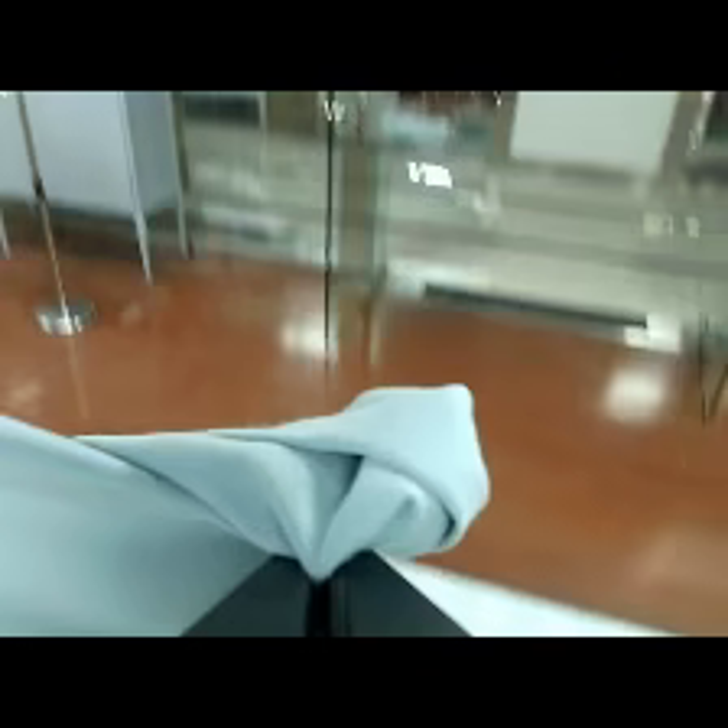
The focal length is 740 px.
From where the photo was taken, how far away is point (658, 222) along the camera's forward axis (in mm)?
2111

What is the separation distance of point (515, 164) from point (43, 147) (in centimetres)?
164.6

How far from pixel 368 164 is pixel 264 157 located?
0.380m

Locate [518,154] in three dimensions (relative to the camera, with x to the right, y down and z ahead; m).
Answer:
(0.575, -0.711, 2.119)

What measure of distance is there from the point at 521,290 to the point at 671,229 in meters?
0.451

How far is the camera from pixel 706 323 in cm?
222.0

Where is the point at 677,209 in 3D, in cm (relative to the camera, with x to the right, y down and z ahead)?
(100.2, -54.1, 207.4)

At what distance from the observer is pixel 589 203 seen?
2.144 meters

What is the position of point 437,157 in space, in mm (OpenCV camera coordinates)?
(357, -730, 2202)

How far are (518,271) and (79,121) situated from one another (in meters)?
1.572

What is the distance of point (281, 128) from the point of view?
237.1 centimetres

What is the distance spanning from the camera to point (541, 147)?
2090 millimetres

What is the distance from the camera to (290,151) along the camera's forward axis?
2403 mm

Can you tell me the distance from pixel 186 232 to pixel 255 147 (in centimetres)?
44.2

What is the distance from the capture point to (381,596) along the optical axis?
0.489 ft

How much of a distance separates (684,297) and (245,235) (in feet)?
4.714

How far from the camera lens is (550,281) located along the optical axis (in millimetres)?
2309

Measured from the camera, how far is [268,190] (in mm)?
2510
